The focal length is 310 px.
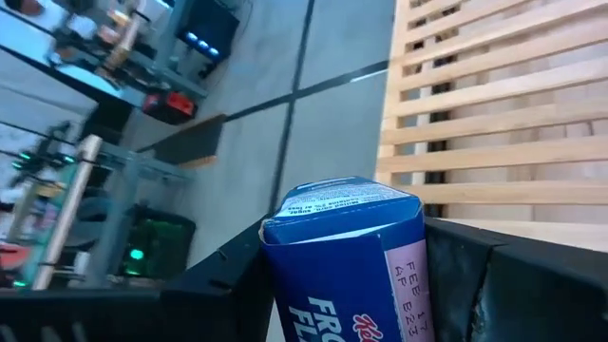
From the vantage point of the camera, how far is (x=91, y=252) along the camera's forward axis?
2151mm

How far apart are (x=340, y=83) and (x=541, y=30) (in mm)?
1559

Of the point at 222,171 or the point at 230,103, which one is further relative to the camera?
the point at 230,103

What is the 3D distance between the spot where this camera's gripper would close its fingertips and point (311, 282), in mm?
37

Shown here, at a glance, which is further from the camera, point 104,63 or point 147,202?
point 147,202

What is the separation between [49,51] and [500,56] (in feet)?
11.836

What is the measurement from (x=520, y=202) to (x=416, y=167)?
75 mm

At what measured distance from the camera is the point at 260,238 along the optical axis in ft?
0.267

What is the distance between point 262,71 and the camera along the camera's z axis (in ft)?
7.874

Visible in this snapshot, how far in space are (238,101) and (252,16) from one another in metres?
0.979

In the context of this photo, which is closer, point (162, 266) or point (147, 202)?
point (162, 266)

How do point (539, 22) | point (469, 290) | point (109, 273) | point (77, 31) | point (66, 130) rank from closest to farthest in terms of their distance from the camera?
point (469, 290), point (539, 22), point (109, 273), point (77, 31), point (66, 130)

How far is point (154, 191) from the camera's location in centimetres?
308.4

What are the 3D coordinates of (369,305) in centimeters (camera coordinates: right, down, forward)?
(1.5, 3.1, 7.4)

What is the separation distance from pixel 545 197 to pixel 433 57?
14.8 cm

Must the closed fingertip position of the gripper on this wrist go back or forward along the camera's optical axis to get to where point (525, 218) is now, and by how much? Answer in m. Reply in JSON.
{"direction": "forward", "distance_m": 0.082}

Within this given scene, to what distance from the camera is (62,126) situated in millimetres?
2922

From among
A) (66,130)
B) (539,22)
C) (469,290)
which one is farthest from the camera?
(66,130)

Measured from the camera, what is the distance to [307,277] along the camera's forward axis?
7.4 cm

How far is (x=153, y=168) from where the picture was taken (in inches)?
102.27

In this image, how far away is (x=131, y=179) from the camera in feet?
8.058

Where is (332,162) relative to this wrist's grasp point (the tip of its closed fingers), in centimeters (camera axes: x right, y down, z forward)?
(11.7, -7.8, 146.6)

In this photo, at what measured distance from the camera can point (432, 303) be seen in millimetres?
77

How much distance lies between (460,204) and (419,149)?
5.7 centimetres

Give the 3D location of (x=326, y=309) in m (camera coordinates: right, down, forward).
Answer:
(0.005, 0.033, 0.075)

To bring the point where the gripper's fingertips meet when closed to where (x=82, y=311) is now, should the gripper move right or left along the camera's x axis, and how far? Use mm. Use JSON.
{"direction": "left", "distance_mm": 36}

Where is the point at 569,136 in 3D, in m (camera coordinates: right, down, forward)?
(0.163, -0.024, 0.189)
